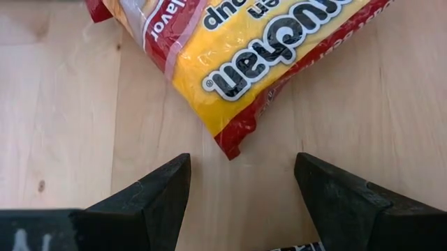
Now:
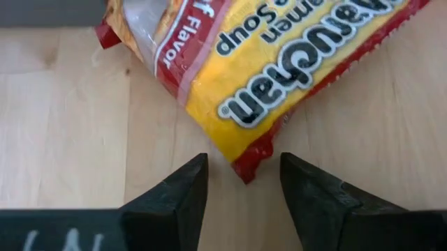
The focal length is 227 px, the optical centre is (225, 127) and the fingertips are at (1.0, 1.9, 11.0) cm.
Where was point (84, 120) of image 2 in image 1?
[74, 94]
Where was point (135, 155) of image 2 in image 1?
[124, 129]
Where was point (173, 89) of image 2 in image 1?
[161, 63]
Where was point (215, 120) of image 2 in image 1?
[199, 92]
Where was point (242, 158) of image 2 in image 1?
[225, 132]
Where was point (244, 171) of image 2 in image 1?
[228, 145]
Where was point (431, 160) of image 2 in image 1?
[411, 144]
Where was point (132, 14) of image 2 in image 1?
out of view
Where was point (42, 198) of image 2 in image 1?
[32, 170]
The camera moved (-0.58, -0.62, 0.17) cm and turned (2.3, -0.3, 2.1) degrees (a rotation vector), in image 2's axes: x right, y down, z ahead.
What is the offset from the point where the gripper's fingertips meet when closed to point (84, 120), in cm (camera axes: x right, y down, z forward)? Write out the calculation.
Same point in image 1: (74, 94)
Lens distortion: small
Corrected for the turn = (74, 94) rotated by (-2.3, 0.3, -2.1) degrees = (75, 109)
Shift in y = 109 - 120 = -11 px
Pixels from centre = 109 - 127 = -18 px
Depth = (focal length · move down - pixels from centre · move ahead) / shift = (227 · (-0.62) - (-18) · 0.17) / (-11) = (-140.74 - (-3.06)) / (-11) = -137.68 / (-11) = 12.5 cm
Right of the camera = (x - centre x) · depth / focal length = (84 - 225) · 12.5 / 227 = -7.8 cm
Down from the camera = (y - centre y) · depth / focal length = (120 - 127) · 12.5 / 227 = -0.4 cm
Offset = (right, down, depth) - fingertips = (-7.8, -0.4, 12.5) - (1.0, 1.9, 11.0) = (-8.8, -2.3, 1.5) cm
Between the fingers? no
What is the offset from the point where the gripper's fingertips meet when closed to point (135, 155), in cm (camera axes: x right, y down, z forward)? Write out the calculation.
Same point in image 1: (124, 129)
Lens distortion: small
Corrected for the turn = (124, 129) rotated by (-2.3, 0.3, -2.1) degrees = (126, 142)
Shift in y = 142 - 155 = -13 px
Pixels from centre = 142 - 127 = 15 px
Depth = (focal length · move down - pixels from centre · move ahead) / shift = (227 · (-0.62) - 15 · 0.17) / (-13) = (-140.74 - 2.55) / (-13) = -143.29 / (-13) = 11.0 cm
Right of the camera = (x - centre x) · depth / focal length = (135 - 225) · 11.0 / 227 = -4.4 cm
Down from the camera = (y - centre y) · depth / focal length = (155 - 127) · 11.0 / 227 = 1.4 cm
Offset = (right, down, depth) - fingertips = (-4.4, 1.4, 11.0) - (1.0, 1.9, 11.0) = (-5.4, -0.5, 0.0) cm
Between the fingers? no
